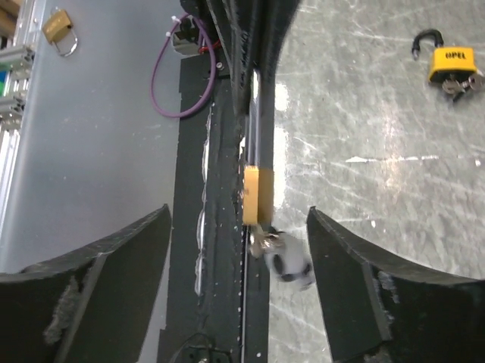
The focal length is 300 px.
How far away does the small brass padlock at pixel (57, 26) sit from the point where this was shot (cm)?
62.5
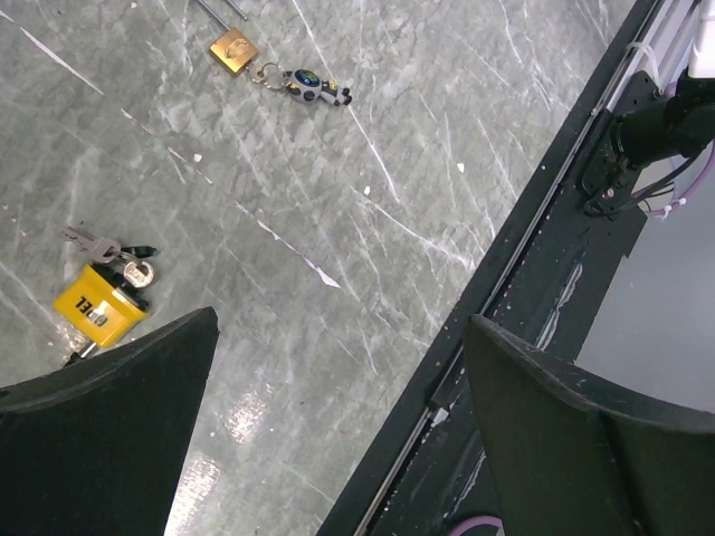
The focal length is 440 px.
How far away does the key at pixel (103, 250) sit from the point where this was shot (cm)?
28.4
